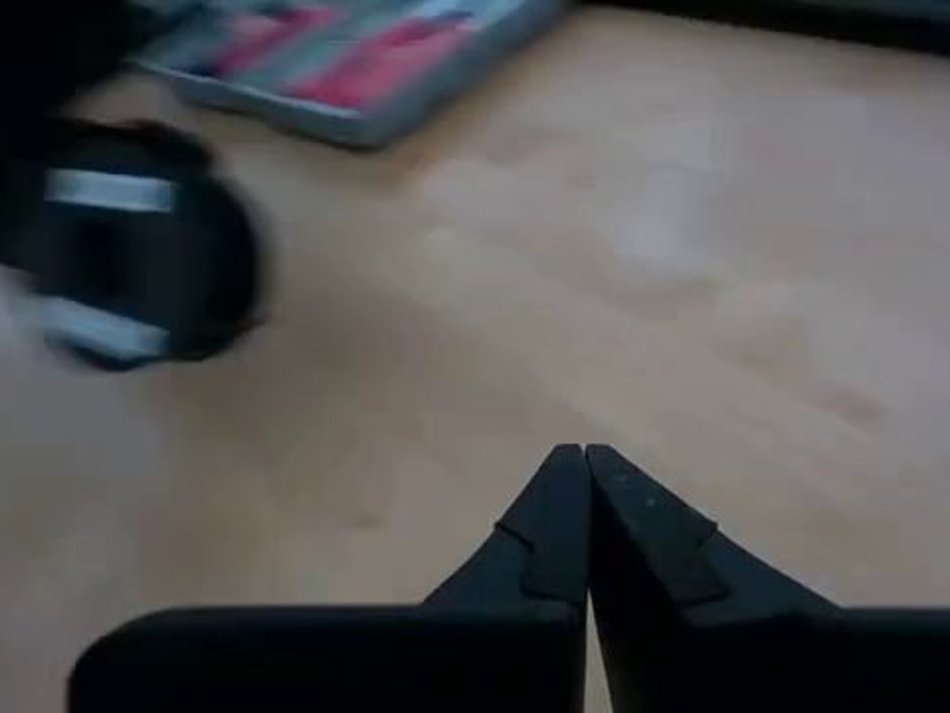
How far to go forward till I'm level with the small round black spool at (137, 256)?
about 96 millimetres

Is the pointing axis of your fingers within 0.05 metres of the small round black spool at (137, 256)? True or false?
false

